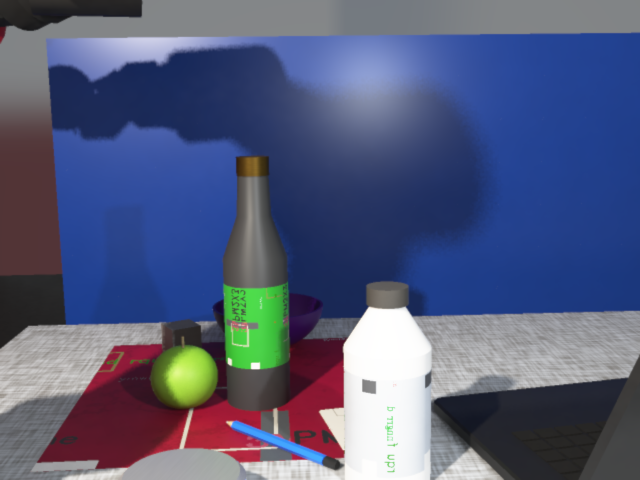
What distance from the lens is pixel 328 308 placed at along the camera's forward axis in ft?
3.98

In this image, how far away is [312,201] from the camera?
1.18 meters

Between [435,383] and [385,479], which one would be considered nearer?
[385,479]

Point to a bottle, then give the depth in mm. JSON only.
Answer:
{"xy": [387, 391], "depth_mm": 521}

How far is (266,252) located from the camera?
677 millimetres

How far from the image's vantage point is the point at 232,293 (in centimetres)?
68.4

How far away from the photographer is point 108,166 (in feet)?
3.81

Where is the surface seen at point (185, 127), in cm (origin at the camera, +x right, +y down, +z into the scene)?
(-20.6, -17.2, 115.7)

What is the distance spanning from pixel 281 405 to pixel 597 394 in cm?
29.0

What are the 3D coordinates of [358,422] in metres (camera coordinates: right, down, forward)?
(0.027, 0.129, 0.534)

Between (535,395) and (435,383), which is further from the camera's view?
(435,383)

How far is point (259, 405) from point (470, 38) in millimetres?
709

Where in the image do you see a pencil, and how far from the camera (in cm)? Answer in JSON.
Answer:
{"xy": [285, 445], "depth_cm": 60.8}

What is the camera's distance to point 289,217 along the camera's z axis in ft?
3.89

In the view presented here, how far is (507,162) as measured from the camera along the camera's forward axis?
3.893ft

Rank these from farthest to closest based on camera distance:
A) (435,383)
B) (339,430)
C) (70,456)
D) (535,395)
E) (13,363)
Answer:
1. (13,363)
2. (435,383)
3. (535,395)
4. (339,430)
5. (70,456)

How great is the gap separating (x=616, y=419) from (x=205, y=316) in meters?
0.86

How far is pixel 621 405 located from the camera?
1.350 ft

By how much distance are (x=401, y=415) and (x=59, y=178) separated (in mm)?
813
